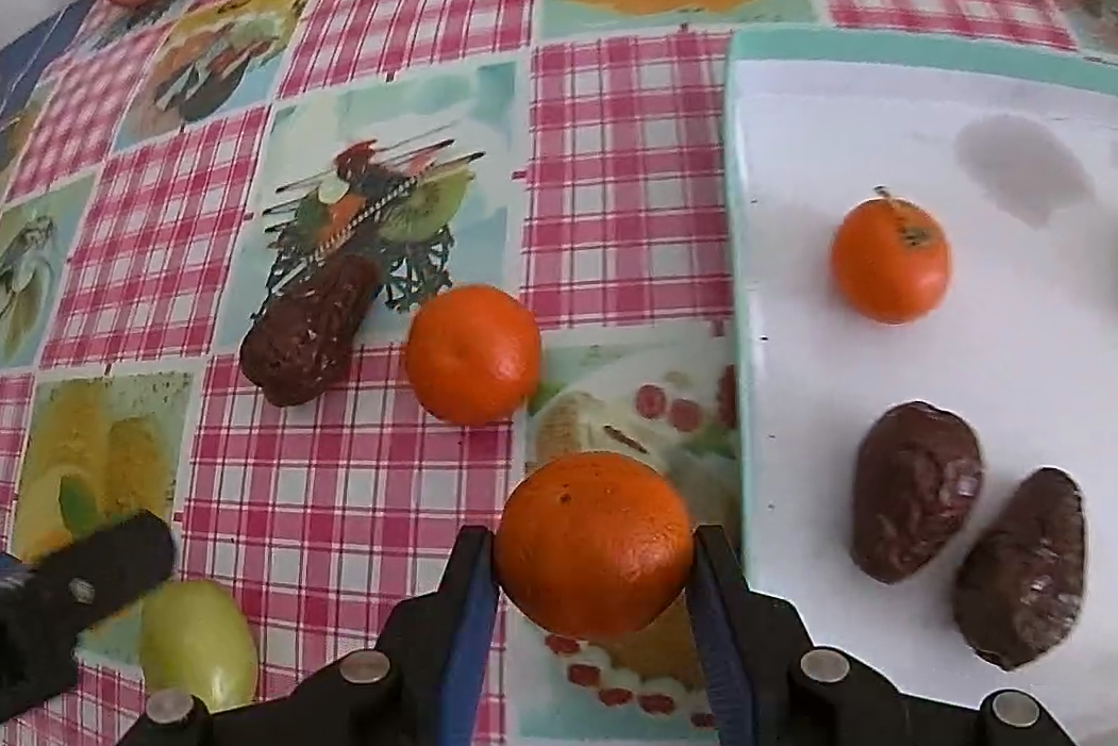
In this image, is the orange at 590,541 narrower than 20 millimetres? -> no
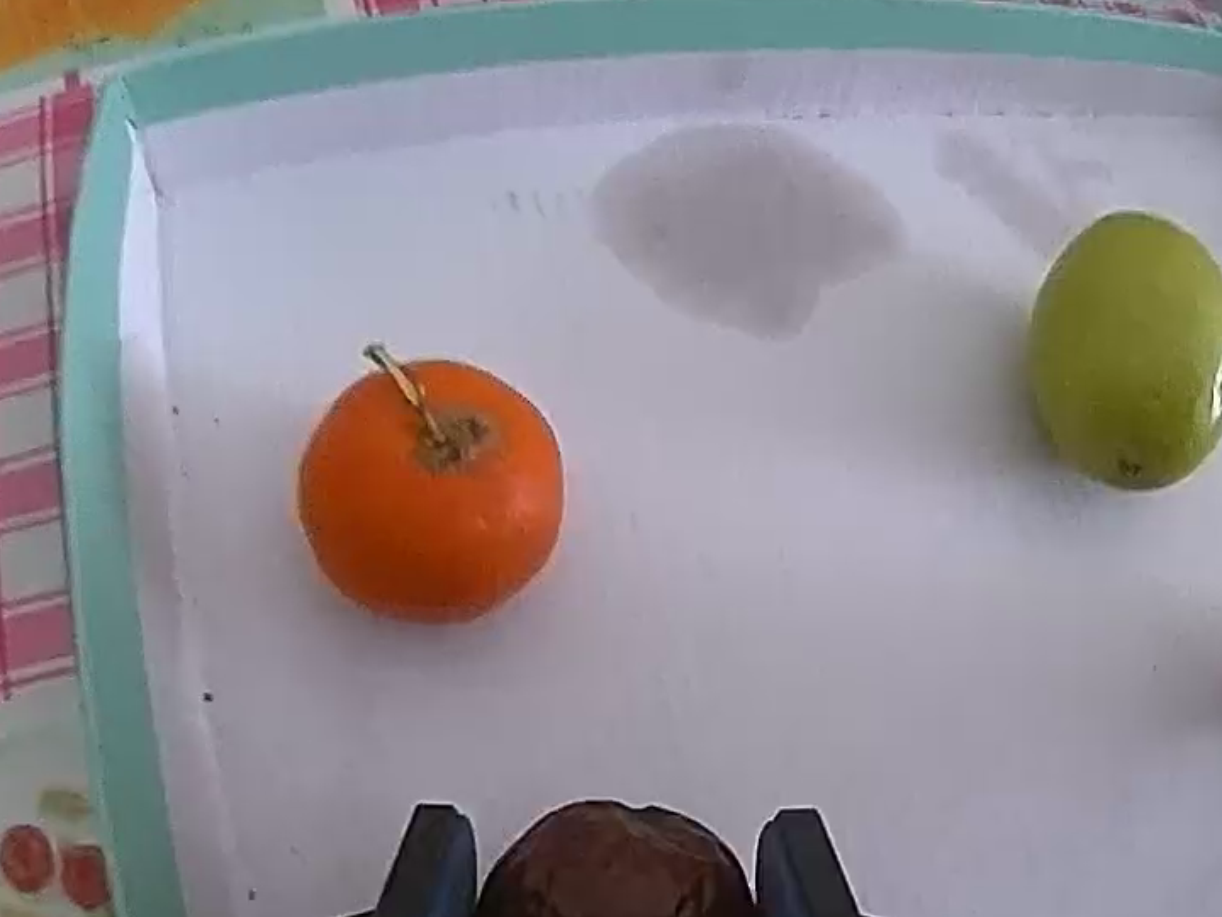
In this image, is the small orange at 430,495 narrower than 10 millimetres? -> no
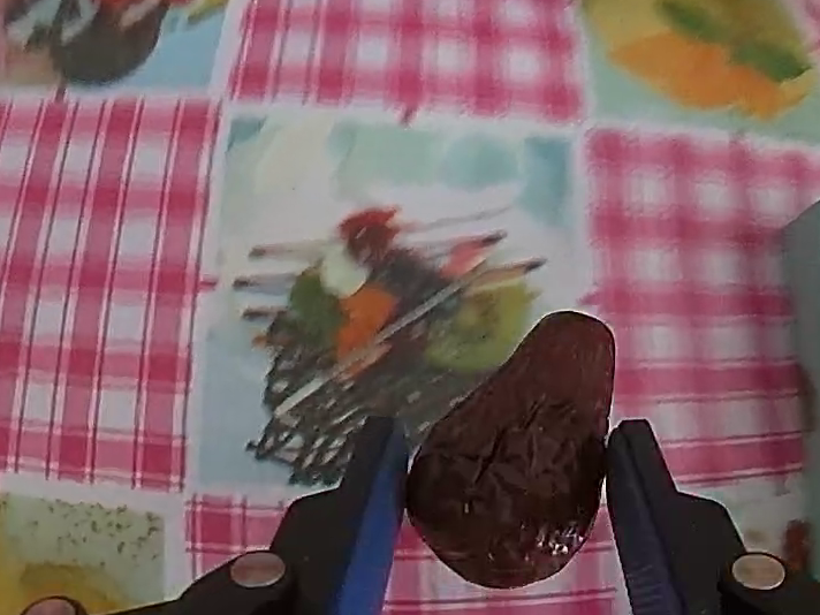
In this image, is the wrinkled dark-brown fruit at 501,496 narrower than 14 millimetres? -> no
